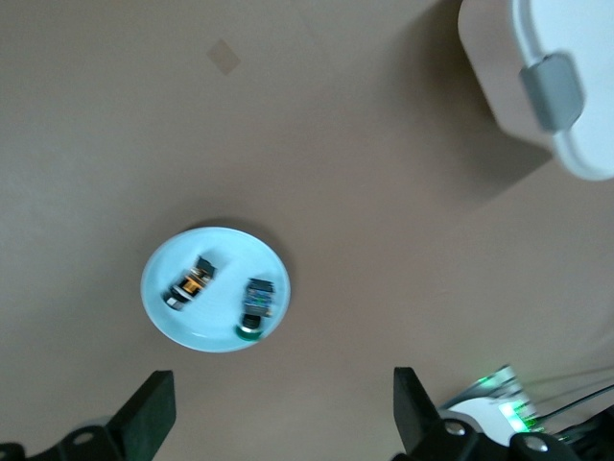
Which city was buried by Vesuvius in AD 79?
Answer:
Pompeii was buried when Vesuvius erupted in AD 79.
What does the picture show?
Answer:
A robot gripper's view looks down on a beige surface with a light blue plate holding two small toy-like objects, and a white container with a grey latch at the upper right.
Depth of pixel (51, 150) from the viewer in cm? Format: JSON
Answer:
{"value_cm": 40.7}
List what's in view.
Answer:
A light blue plate, two small toy-like objects, a white container with a grey latch, dark gripper parts, a cable and a device with green lights.
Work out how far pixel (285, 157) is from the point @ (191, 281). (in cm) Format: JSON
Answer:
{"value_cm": 18.9}
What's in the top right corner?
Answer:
A white container with a grey latch
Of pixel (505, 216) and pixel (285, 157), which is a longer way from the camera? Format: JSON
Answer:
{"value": "pixel (505, 216)"}
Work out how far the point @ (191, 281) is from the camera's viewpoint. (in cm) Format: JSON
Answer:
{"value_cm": 45.4}
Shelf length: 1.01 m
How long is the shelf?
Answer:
1.01 m
